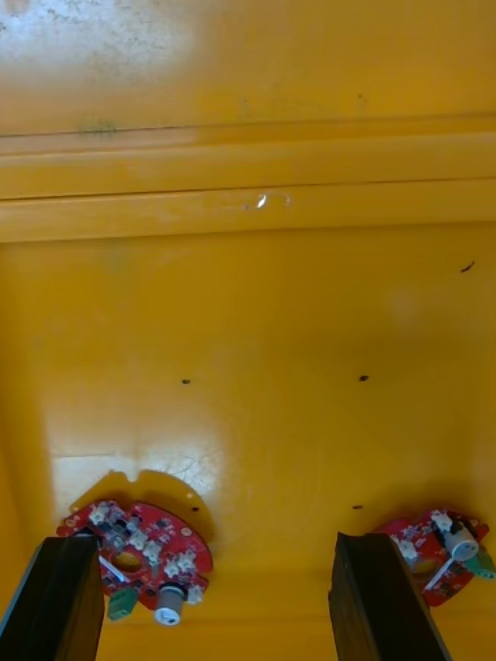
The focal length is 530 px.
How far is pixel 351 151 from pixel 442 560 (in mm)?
265

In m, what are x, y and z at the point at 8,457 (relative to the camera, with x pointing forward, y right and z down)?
(0.295, -0.137, 0.073)

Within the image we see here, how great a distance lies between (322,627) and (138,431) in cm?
18.4

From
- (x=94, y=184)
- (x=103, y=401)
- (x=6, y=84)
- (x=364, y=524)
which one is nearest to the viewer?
(x=94, y=184)

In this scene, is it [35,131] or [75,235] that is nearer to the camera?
[75,235]

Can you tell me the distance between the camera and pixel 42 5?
0.209m

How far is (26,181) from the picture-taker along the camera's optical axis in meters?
0.175

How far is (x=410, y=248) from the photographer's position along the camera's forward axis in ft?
0.844

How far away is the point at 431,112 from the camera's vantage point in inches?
9.20

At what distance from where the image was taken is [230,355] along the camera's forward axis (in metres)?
0.275

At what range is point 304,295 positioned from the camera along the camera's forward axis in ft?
0.867

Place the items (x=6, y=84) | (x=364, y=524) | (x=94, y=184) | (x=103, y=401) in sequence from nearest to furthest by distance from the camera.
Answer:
(x=94, y=184) < (x=6, y=84) < (x=103, y=401) < (x=364, y=524)

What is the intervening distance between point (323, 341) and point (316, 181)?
11.2 cm

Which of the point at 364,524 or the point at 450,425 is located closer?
the point at 450,425

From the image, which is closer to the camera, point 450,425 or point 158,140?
point 158,140

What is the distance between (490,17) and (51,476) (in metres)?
0.318

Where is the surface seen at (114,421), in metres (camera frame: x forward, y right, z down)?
(0.288, -0.074, 0.050)

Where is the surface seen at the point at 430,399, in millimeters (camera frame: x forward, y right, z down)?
(291, 98, 37)

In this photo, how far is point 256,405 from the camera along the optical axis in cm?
28.8

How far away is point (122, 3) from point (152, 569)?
0.296 metres

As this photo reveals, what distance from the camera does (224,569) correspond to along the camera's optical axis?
0.333m

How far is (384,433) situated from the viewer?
0.979 ft

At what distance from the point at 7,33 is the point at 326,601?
36.3cm
